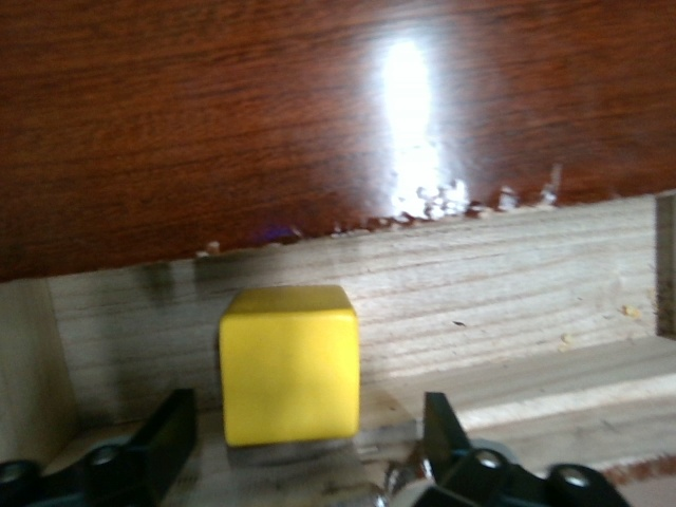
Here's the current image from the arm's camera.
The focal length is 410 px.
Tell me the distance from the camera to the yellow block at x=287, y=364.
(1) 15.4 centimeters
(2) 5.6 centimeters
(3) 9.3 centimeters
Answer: (1)
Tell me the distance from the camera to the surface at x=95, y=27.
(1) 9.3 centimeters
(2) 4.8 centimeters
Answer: (1)
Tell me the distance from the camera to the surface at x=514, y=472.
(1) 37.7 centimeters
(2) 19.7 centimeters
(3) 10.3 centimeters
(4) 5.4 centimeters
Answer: (3)
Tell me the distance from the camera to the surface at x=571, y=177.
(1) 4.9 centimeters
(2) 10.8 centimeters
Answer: (2)
